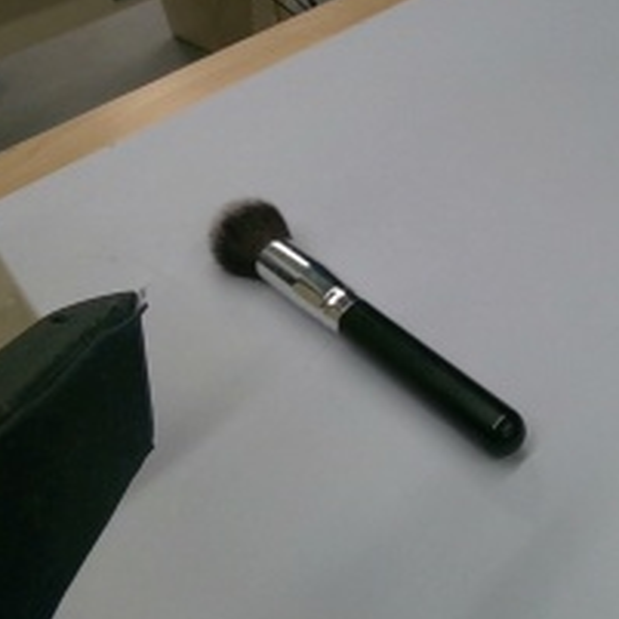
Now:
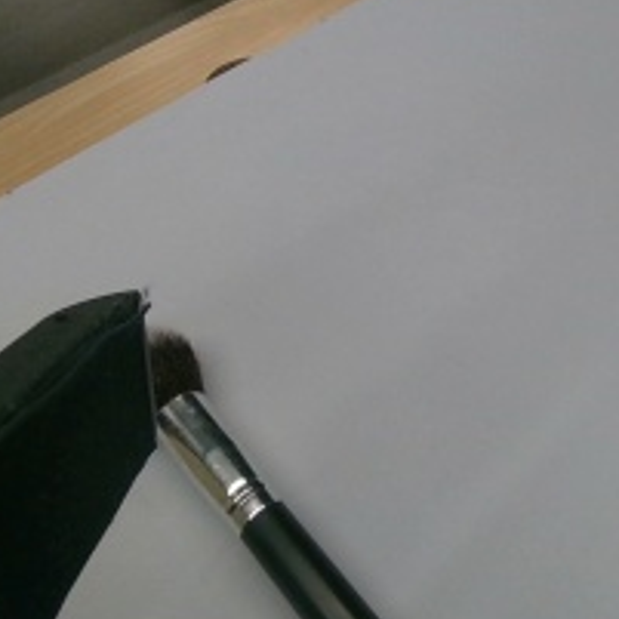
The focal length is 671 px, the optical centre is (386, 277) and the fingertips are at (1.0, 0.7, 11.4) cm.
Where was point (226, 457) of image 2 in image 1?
[319, 273]
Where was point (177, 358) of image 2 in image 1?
[261, 219]
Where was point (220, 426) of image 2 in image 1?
[312, 257]
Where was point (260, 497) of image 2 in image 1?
[352, 297]
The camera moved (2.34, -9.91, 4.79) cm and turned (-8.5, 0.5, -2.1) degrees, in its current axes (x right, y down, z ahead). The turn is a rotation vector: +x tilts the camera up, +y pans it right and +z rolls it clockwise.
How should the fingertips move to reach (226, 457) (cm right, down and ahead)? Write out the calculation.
In image 1: (319, 273)
Lens distortion: small
Without the rotation = (319, 273) rotated by (8.5, -0.5, 2.1) degrees = (314, 170)
Parallax in y = 170 − 457 = -287 px
Pixels from centre = 170 − 277 = -107 px
Depth = (focal length × move down − pixels from centre × move ahead) ÷ parallax = (671 × (-9.91) − (-107) × 4.79) ÷ (-287) = (-6649.61 − (-512.53)) ÷ (-287) = -6137.08 ÷ (-287) = 21.4 cm
Right of the camera = (x − centre x) × depth ÷ focal length = (226 − 386) × 21.4 ÷ 671 = -5.1 cm
Down from the camera = (y − centre y) × depth ÷ focal length = (457 − 277) × 21.4 ÷ 671 = 5.7 cm
Offset = (right, down, depth) − fingertips = (-5.1, 5.7, 21.4) − (1.0, 0.7, 11.4) = (-6.1, 5.0, 10.0) cm
If I closed now, would that point be between the fingertips? no
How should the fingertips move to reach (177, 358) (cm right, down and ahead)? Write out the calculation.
In image 1: (261, 219)
Lens distortion: small
Without the rotation = (261, 219) rotated by (8.5, -0.5, 2.1) degrees = (256, 112)
Parallax in y = 112 − 358 = -246 px
Pixels from centre = 112 − 277 = -165 px
Depth = (focal length × move down − pixels from centre × move ahead) ÷ parallax = (671 × (-9.91) − (-165) × 4.79) ÷ (-246) = (-6649.61 − (-790.35)) ÷ (-246) = -5859.26 ÷ (-246) = 23.8 cm
Right of the camera = (x − centre x) × depth ÷ focal length = (177 − 386) × 23.8 ÷ 671 = -7.4 cm
Down from the camera = (y − centre y) × depth ÷ focal length = (358 − 277) × 23.8 ÷ 671 = 2.9 cm
Offset = (right, down, depth) − fingertips = (-7.4, 2.9, 23.8) − (1.0, 0.7, 11.4) = (-8.4, 2.2, 12.4) cm
If I closed now, would that point be between the fingertips? no
